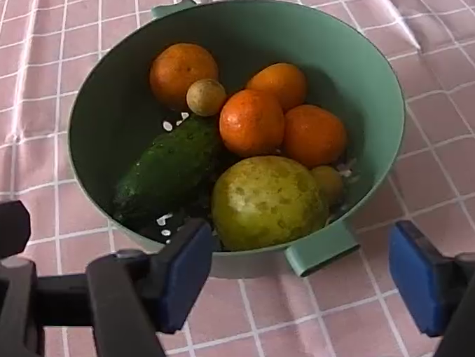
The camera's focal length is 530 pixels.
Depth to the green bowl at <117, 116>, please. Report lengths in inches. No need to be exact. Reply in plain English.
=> Measured from the camera, the green bowl at <117, 116> is 13 inches away.
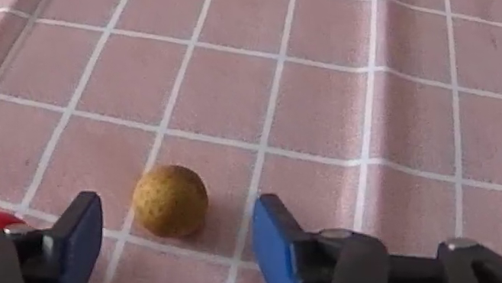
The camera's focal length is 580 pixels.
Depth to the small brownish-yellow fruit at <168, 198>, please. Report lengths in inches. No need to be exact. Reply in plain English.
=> Measured from the camera, the small brownish-yellow fruit at <168, 198> is 7 inches away.
